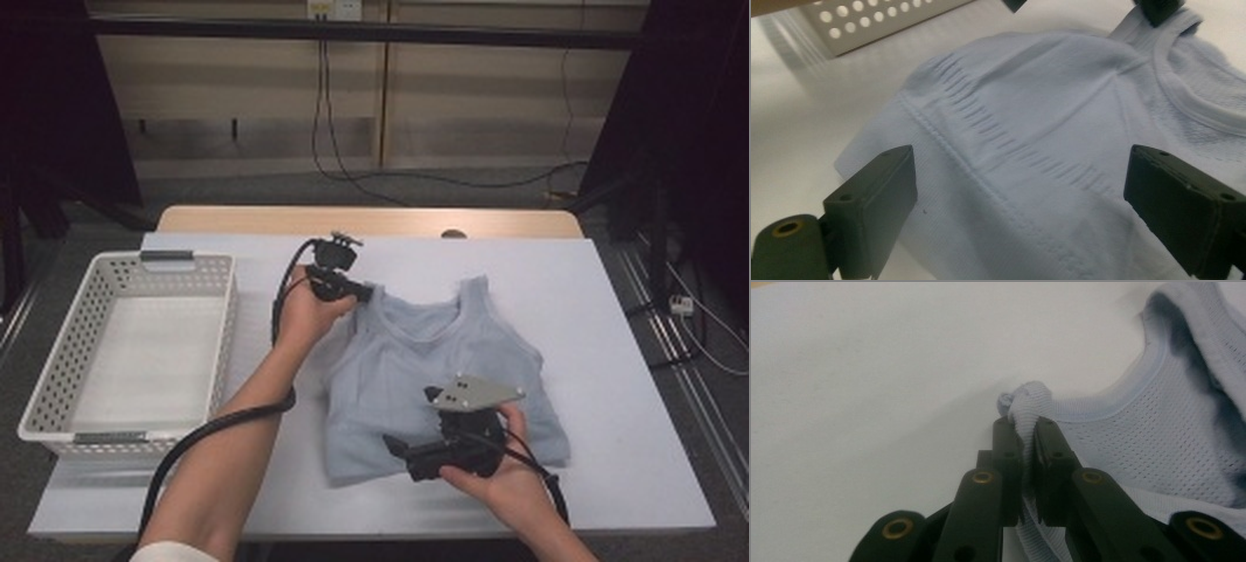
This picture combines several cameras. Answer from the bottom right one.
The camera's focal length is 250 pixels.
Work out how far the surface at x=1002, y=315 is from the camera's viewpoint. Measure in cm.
16.7 cm.
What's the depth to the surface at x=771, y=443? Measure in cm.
10.9 cm.
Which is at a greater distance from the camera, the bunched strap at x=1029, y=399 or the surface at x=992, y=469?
The bunched strap at x=1029, y=399.
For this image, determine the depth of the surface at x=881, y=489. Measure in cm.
11.1 cm.
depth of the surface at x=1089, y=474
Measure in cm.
7.3 cm.
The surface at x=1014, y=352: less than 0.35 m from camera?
Yes.
